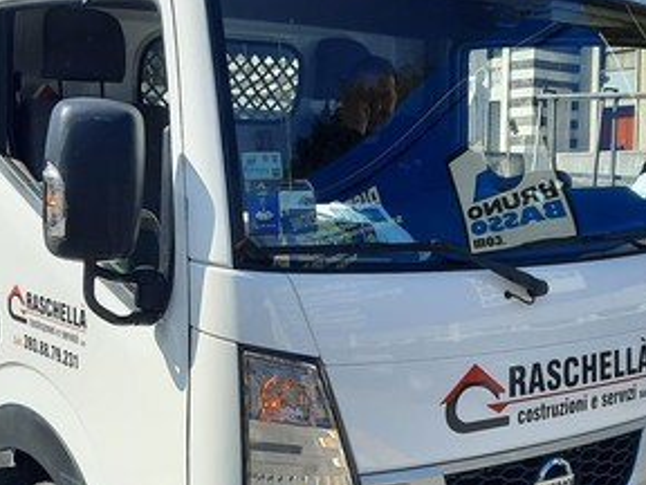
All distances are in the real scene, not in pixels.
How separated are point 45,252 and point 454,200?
1.14 m

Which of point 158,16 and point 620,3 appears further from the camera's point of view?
point 620,3

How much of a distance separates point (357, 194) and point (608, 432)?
3.16 feet

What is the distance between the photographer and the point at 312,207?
2.71 meters

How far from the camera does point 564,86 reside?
3.38 metres

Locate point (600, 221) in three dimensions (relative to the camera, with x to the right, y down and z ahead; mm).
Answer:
(794, -61, 3215)

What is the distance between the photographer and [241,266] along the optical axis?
2.54 m

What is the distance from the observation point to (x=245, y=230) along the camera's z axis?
8.47 feet

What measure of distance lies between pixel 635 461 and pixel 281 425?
3.81ft

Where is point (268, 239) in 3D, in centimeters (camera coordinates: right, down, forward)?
(-12, -1, 260)

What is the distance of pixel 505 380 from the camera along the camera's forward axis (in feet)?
9.05

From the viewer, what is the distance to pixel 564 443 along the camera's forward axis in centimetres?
291

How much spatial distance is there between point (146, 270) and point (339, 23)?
2.62 ft

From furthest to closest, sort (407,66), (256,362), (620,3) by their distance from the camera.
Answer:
(620,3) > (407,66) > (256,362)

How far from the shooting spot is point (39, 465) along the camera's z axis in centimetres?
340

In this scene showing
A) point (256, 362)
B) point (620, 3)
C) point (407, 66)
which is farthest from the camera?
point (620, 3)

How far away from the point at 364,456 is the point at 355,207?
0.60m

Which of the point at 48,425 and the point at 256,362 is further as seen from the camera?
the point at 48,425

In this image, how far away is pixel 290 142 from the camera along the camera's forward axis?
2753 mm

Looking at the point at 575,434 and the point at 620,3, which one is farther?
the point at 620,3

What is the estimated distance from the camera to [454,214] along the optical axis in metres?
2.90

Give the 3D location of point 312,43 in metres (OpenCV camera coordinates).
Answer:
(-0.02, -0.50, 2.83)

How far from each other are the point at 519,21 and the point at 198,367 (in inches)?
56.0
